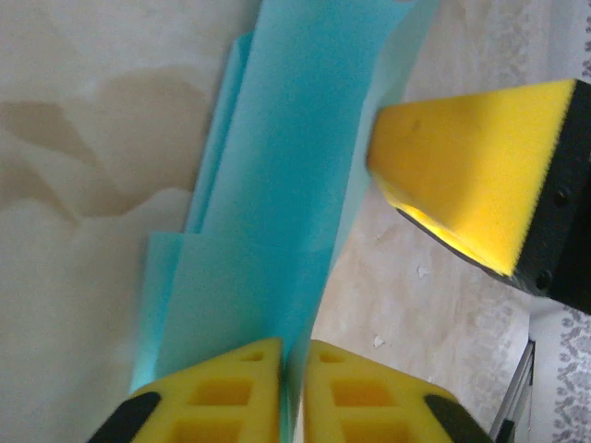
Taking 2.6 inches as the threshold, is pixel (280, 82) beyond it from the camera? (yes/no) Yes.
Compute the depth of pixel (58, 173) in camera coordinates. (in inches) 2.4 inches.
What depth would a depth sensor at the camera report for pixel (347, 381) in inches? 2.8 inches.
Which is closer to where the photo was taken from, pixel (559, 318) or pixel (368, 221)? Pixel (368, 221).
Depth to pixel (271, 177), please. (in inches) 3.7 inches.
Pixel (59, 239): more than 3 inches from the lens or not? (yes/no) No.
